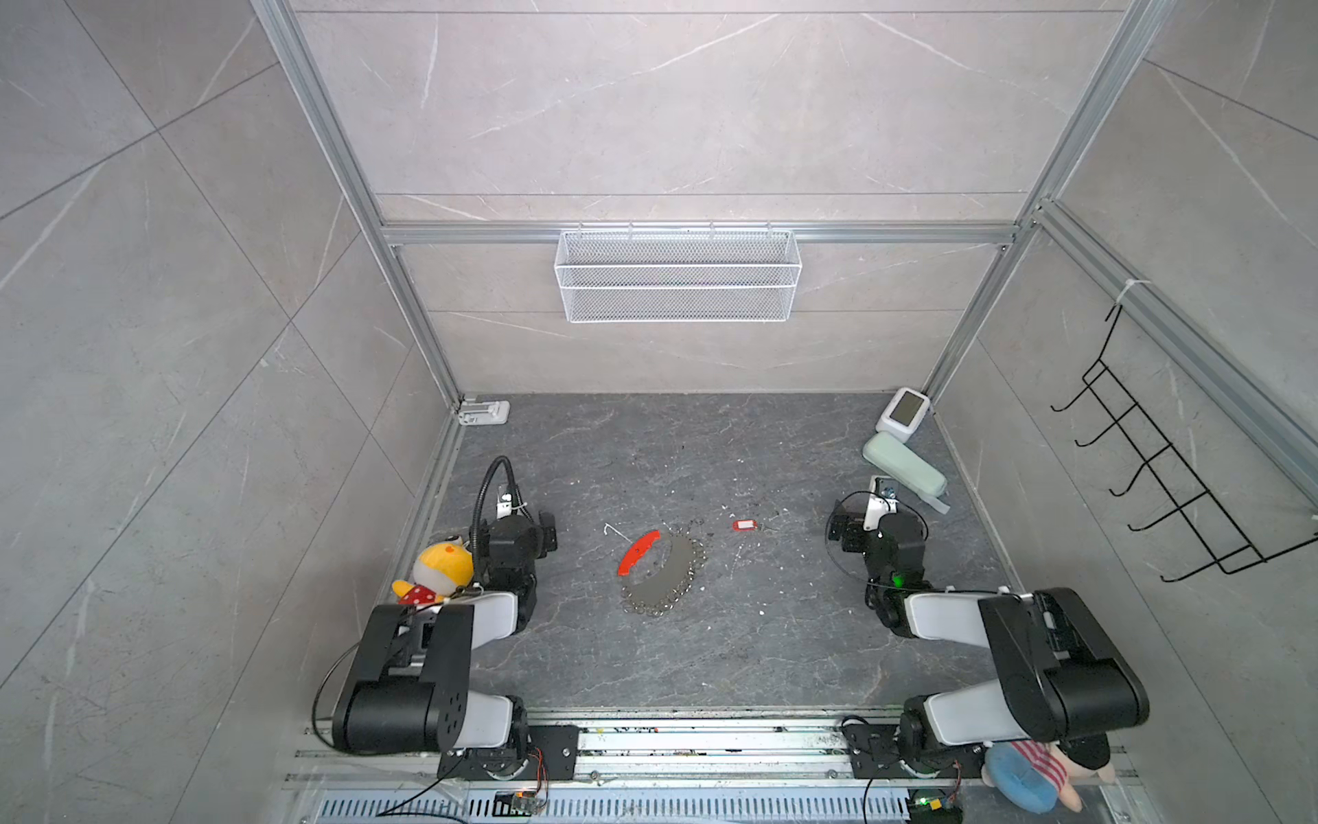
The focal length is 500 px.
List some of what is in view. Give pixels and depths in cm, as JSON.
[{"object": "aluminium base rail", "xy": [675, 772], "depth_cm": 74.1}, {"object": "white corner bracket", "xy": [473, 412], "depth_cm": 117.7}, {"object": "white digital timer", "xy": [903, 415], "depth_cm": 114.2}]
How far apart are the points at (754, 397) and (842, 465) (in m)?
0.269
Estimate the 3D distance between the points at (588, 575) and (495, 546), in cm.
27.5
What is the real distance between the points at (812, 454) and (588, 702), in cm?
67.5
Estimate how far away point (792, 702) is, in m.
0.799
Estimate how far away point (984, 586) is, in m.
0.927
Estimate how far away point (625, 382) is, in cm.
125.1
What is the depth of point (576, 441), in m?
1.146
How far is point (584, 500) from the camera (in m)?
1.043
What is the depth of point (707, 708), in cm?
81.1
